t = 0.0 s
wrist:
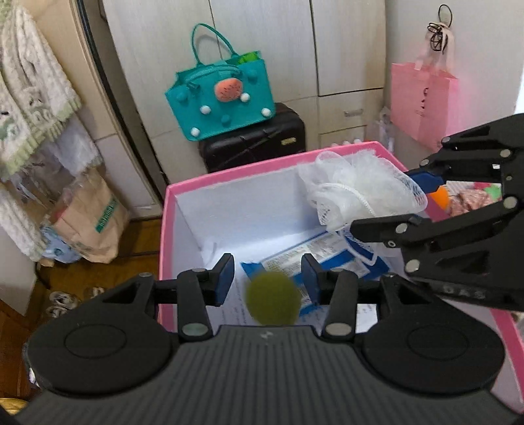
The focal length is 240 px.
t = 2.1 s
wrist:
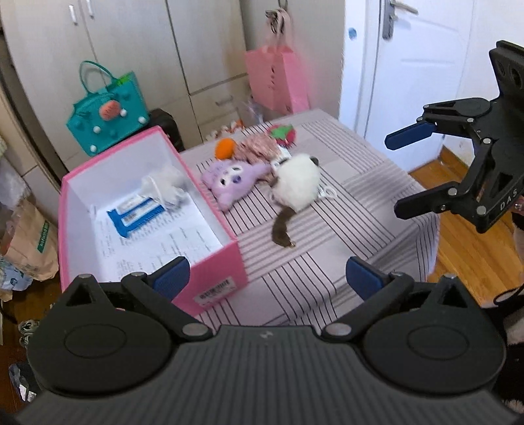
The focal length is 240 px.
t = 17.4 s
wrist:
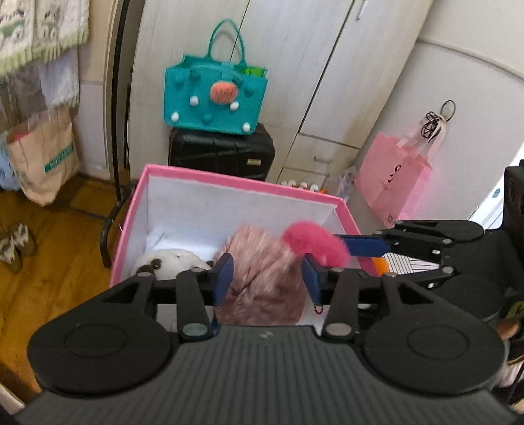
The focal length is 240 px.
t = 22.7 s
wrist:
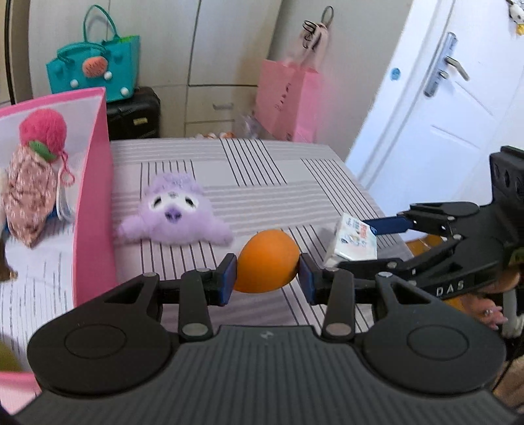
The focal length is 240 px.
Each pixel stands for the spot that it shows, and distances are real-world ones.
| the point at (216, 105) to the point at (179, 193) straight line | 95.1 centimetres |
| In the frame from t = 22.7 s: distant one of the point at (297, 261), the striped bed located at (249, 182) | The striped bed located at (249, 182) |
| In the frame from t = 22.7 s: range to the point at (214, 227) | 22.5 centimetres |
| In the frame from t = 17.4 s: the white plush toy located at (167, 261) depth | 16.2 centimetres |
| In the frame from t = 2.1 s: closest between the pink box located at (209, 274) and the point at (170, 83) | The pink box located at (209, 274) |
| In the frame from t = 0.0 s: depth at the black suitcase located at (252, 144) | 75.1 centimetres |
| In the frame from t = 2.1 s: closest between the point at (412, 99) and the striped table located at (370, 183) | The striped table located at (370, 183) |
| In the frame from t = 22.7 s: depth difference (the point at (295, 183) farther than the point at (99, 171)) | 17.5 centimetres |
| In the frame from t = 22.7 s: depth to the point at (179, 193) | 22.8 centimetres |
